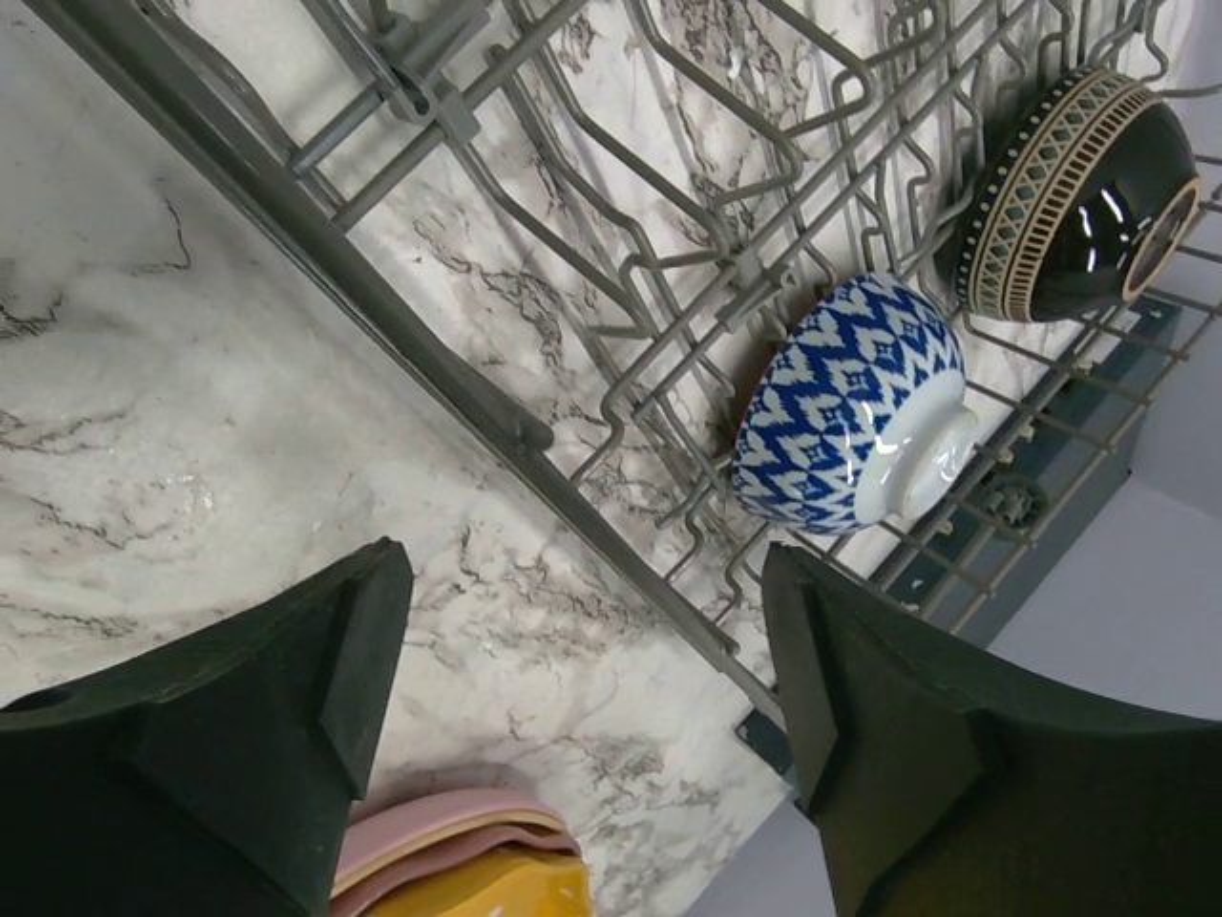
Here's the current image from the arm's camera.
Does the blue-white bowl seen at (860, 428) measure less than 5.7 cm from side to side? Answer: no
Based on this photo, what's the distance between the dark bowl seen at (1089, 199) and the blue-white bowl seen at (860, 428)? Roughly is fine. Answer: Looks like 14 cm.
